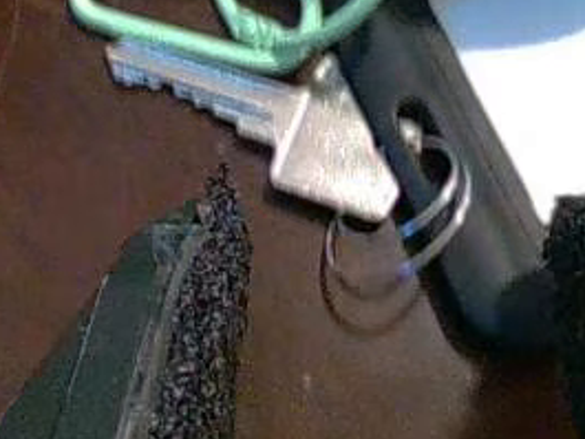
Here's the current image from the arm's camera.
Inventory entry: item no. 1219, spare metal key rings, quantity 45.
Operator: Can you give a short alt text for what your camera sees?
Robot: Silver key on a ring against a brown surface
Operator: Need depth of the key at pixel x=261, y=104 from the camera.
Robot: around 13 cm
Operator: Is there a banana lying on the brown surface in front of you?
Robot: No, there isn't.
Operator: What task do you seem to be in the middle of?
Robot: Possibly reaching to pick up a key
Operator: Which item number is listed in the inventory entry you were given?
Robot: 1219
